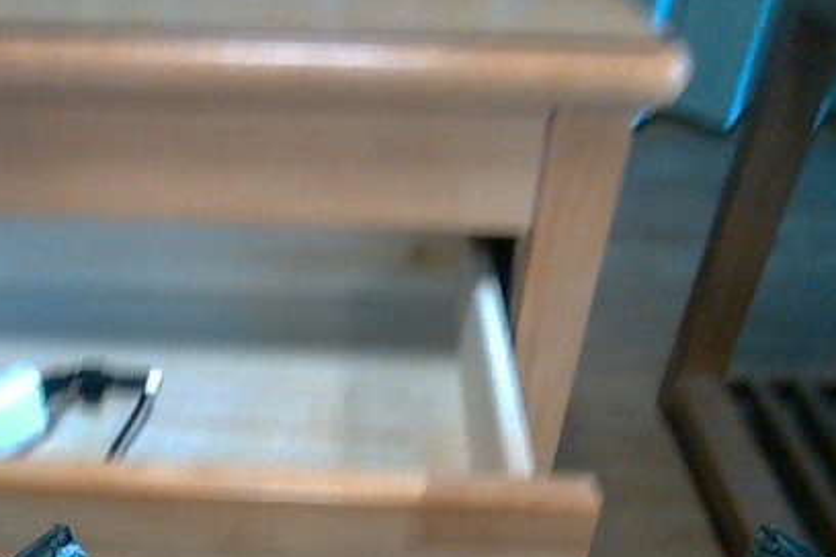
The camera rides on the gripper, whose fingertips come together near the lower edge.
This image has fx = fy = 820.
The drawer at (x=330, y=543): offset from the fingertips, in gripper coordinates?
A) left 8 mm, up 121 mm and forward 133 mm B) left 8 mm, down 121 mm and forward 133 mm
B) left 8 mm, down 121 mm and forward 133 mm
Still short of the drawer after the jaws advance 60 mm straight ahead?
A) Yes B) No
A) Yes
